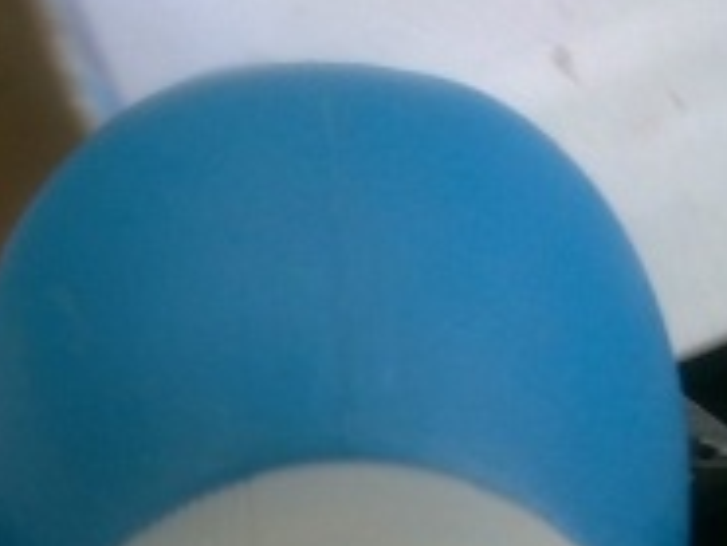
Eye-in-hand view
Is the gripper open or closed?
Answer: I can't tell, because the gripper's fingers can't be clearly made out in this photo.
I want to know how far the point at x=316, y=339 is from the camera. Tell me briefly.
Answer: Maybe 0.066 m.
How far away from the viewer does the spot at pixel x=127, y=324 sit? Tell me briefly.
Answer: 0.066 m, roughly.
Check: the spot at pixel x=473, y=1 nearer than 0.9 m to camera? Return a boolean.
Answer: true
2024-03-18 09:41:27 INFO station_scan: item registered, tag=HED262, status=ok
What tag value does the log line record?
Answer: The log line records the tag HED262.
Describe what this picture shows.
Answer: A blurry close-up of a smooth, rounded blue object with a pale curved part at the bottom, in front of a whitish surface with brown at the upper left and something dark at the right edge.
